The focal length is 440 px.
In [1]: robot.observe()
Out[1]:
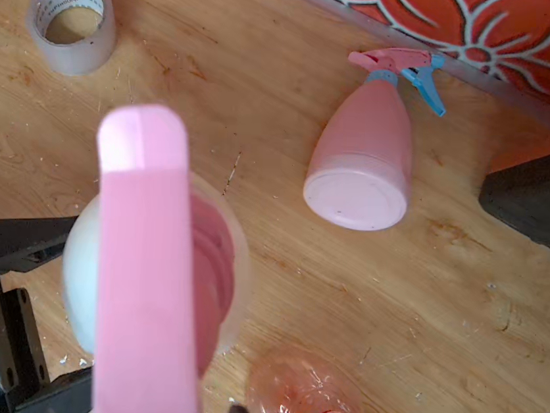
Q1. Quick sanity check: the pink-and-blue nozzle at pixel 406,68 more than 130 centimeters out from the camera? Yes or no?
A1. No.

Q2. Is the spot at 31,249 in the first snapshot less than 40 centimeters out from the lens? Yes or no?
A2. Yes.

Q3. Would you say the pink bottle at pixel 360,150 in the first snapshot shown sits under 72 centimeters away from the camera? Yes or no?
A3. Yes.

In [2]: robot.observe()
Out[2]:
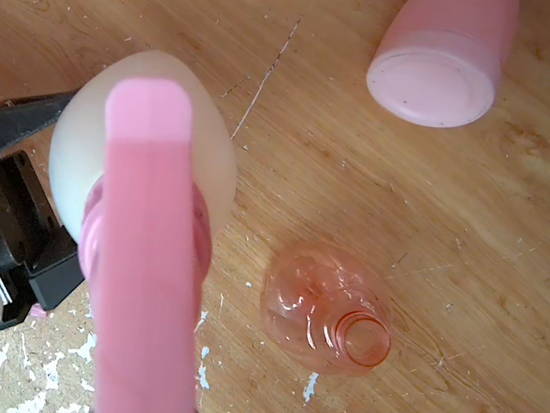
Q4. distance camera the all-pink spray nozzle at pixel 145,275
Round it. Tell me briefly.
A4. About 6 centimeters.

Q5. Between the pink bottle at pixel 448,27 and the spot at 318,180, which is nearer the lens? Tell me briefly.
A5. The nearer one is the pink bottle at pixel 448,27.

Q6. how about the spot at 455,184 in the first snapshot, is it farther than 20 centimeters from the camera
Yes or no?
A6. Yes.

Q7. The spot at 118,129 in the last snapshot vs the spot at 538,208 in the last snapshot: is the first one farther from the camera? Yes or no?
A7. No.

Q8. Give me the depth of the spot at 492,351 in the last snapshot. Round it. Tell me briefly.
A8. Estimated at 43 centimeters.

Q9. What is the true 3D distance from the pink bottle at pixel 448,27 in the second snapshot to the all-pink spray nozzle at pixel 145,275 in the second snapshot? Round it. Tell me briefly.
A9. Best guess: 33 centimeters.

